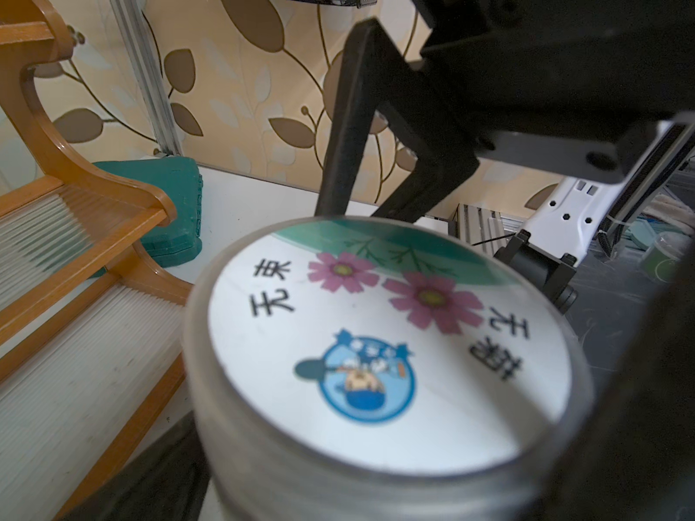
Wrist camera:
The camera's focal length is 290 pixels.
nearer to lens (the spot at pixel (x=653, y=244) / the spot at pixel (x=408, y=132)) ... spot at pixel (x=408, y=132)
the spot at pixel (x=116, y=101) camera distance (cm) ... 61.6
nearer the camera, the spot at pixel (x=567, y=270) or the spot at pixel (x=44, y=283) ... spot at pixel (x=44, y=283)
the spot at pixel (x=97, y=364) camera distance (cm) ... 34.3
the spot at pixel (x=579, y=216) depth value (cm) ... 28.3
